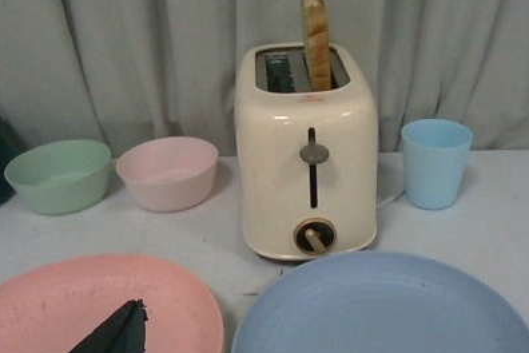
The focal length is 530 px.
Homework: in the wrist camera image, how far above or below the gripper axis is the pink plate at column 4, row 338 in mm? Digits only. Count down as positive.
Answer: +254
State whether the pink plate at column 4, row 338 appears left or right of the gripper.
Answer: left
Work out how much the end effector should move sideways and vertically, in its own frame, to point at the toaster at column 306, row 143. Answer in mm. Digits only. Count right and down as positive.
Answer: -1, +128
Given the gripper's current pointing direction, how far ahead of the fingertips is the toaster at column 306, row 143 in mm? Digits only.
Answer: 335
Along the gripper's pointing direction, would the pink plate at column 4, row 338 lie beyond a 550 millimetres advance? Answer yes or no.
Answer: No
